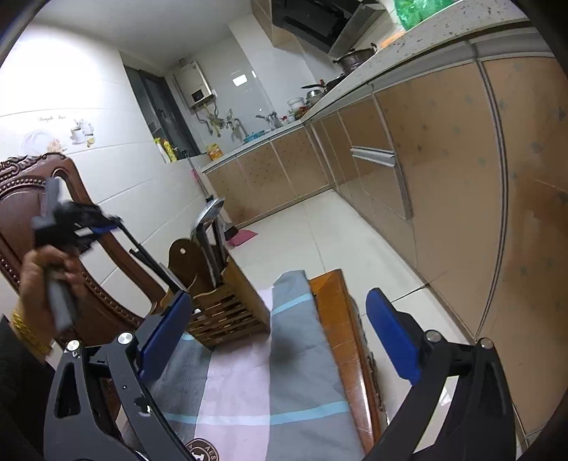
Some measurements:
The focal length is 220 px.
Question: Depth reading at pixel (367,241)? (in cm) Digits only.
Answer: 118

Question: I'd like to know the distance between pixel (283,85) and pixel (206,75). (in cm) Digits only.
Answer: 105

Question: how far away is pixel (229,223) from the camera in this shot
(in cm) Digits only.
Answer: 218

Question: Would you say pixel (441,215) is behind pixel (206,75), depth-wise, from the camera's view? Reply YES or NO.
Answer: NO

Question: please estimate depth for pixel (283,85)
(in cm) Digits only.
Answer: 197

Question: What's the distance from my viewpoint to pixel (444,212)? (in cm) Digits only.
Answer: 43

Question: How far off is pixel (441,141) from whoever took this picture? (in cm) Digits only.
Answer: 33

